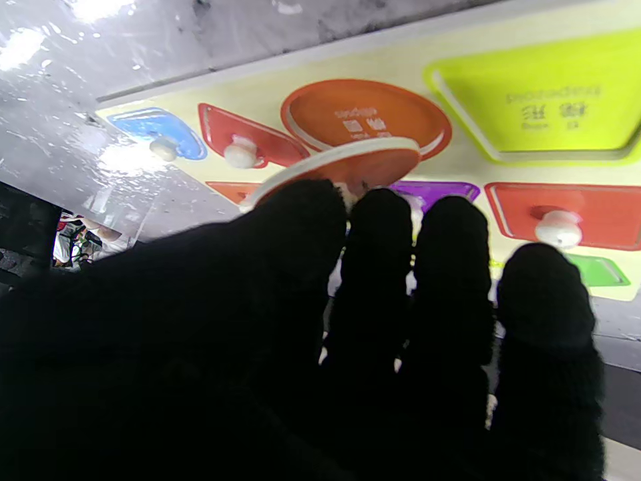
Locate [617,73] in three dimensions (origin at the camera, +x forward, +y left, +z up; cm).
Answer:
(7.6, -6.2, 3.5)

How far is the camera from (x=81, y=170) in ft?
1.068

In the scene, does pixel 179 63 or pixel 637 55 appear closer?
pixel 637 55

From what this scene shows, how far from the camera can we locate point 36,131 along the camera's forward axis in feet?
0.853

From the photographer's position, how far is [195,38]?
0.367 ft

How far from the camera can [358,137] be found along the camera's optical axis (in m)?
0.128

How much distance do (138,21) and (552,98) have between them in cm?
12.1

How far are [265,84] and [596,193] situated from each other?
110 millimetres

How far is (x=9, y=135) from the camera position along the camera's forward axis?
297mm

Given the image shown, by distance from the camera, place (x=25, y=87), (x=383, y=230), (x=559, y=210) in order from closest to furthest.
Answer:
(x=383, y=230) < (x=559, y=210) < (x=25, y=87)

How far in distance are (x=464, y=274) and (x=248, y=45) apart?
0.301ft

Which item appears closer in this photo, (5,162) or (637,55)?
(637,55)

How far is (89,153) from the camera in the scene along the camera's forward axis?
0.266 m

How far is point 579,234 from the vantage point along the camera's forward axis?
0.428 feet

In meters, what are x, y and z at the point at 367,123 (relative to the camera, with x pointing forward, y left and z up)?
(0.119, -0.015, 0.038)

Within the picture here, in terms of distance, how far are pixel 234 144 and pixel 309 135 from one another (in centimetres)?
3.7

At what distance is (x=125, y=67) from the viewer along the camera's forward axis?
0.461 ft

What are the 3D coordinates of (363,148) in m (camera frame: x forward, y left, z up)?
(0.102, -0.012, 0.026)

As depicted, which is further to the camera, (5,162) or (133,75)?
(5,162)

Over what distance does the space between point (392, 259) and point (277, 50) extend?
0.070 meters

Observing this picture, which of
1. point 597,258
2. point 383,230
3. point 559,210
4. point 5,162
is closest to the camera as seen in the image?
point 383,230

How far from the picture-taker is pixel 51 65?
15.8cm

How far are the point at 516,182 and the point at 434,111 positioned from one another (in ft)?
0.138
